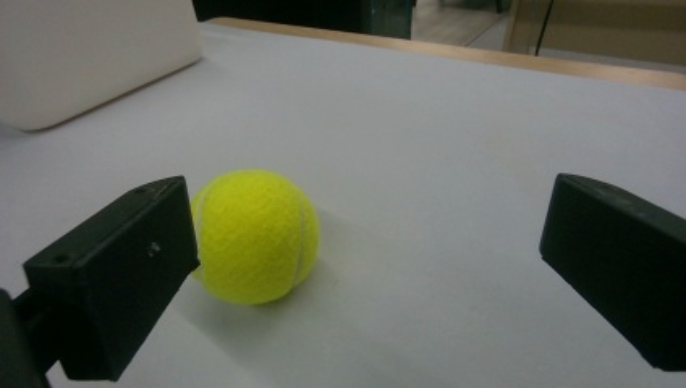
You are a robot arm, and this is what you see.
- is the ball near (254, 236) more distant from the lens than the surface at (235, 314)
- No
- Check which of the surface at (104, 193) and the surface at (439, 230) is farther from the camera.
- The surface at (104, 193)
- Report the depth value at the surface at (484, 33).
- 250.6 cm
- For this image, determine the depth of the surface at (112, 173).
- 29.0 cm
